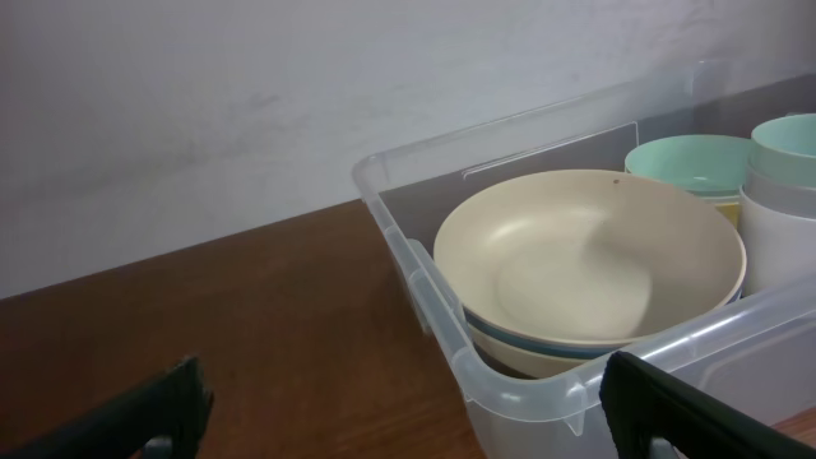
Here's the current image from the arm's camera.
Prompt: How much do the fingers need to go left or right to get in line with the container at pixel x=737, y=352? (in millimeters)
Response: right: 120 mm

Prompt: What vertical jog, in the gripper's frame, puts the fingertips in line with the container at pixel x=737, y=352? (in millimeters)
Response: down: 34 mm

